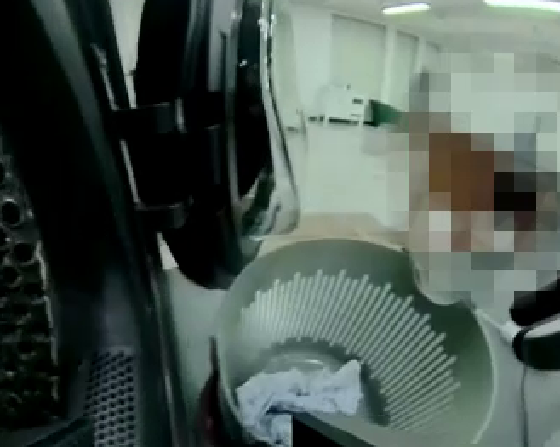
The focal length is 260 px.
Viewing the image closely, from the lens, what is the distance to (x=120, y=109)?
0.431 feet

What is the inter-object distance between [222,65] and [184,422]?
295 millimetres

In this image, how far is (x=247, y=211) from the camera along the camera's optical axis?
0.853 ft

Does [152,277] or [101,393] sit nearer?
[101,393]

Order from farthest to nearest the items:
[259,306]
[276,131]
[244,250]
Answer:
[259,306]
[244,250]
[276,131]

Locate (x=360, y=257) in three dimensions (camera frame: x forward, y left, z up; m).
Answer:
(0.436, -0.131, -0.052)

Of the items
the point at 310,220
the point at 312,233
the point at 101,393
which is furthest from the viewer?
the point at 310,220

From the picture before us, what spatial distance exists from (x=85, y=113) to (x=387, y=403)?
0.59 metres

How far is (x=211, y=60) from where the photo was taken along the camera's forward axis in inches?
6.37

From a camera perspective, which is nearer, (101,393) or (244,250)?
(101,393)

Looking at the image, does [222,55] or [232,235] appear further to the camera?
[232,235]

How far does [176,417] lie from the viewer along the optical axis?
17.4 centimetres

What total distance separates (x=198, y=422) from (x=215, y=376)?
0.05 meters

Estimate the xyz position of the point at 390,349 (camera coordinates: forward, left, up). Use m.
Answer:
(0.447, -0.215, -0.216)

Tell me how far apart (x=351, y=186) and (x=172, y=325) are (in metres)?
2.43

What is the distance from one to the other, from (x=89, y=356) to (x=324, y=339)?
1.574 ft

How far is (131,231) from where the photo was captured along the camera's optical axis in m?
0.15

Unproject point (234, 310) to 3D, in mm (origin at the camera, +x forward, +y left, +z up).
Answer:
(316, 56, -111)

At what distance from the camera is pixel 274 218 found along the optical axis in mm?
285

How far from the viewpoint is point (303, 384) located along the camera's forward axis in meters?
0.46

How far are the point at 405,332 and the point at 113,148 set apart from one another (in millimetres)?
486

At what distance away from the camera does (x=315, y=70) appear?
5722mm

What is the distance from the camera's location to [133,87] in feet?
0.47
